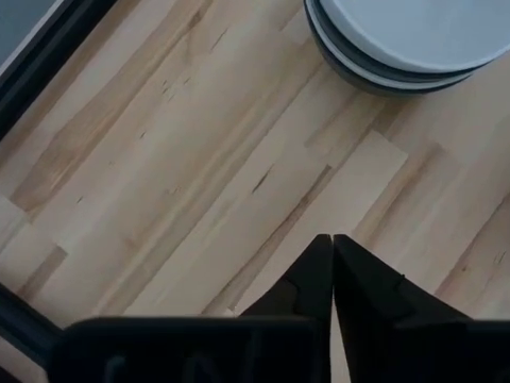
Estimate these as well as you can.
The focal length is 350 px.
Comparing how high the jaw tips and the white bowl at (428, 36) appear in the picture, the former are lower.
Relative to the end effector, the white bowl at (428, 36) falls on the right.
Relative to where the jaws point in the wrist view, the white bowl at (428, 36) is 75 millimetres up.
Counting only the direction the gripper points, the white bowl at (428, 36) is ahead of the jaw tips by 130 millimetres.
